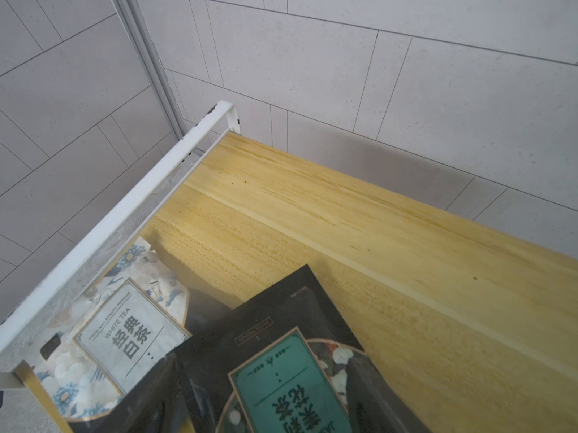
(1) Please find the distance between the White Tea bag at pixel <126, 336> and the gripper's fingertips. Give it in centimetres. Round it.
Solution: 7
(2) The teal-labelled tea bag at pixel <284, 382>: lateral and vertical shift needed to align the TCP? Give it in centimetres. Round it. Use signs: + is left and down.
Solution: (-1, 1)
